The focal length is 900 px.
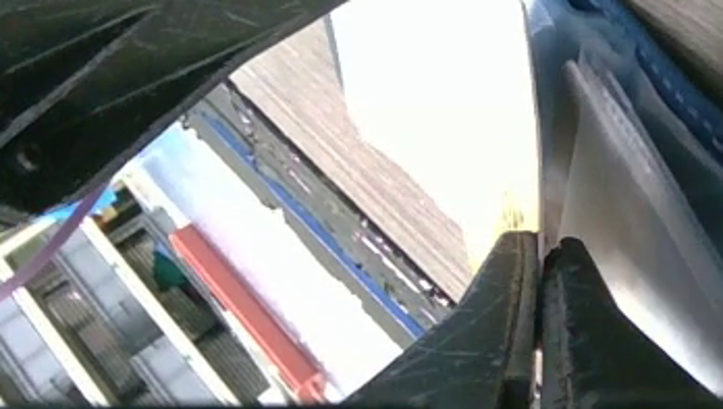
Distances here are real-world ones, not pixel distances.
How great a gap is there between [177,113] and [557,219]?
8.1cm

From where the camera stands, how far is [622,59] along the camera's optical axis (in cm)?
13.2

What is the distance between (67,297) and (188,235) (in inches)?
152.65

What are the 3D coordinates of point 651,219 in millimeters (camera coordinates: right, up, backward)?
(45, -2, -134)

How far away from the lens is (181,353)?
428.4 centimetres

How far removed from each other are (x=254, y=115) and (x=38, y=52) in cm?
23.2

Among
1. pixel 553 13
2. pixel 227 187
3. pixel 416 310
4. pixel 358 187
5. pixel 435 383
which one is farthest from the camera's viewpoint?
pixel 227 187

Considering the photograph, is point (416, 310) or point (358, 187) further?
point (416, 310)

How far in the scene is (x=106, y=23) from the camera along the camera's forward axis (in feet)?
0.548

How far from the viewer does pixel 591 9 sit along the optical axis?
0.442 feet

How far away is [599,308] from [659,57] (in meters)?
0.046

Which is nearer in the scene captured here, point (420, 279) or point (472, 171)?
point (472, 171)

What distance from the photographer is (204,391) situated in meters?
4.144

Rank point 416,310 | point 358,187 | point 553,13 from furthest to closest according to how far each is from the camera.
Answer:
point 416,310
point 358,187
point 553,13

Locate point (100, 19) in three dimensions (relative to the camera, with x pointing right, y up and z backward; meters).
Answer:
(-0.044, 0.032, -0.166)

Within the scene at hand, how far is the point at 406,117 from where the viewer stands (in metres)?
0.204

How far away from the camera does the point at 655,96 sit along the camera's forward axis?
5.18 inches

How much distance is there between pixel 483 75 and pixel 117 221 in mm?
4623

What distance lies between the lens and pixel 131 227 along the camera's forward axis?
183.09 inches

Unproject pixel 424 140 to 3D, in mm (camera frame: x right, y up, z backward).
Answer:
(15, 15, -205)

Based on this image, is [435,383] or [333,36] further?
[333,36]

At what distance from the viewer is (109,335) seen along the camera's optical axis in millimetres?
4412
